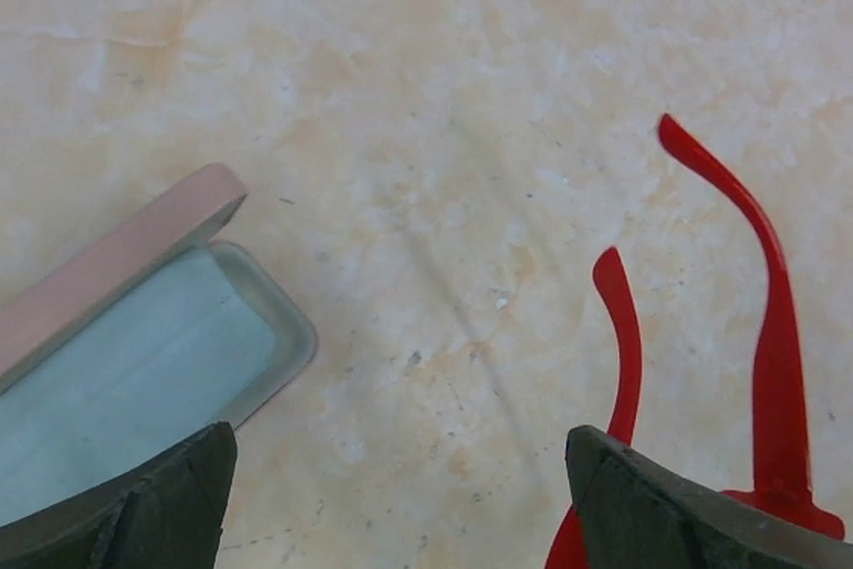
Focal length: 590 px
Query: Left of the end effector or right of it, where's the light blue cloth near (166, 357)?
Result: left
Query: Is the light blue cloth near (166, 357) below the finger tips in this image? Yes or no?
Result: no
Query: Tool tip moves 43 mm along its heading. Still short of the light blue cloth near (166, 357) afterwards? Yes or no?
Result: yes
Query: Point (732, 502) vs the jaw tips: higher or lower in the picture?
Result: lower
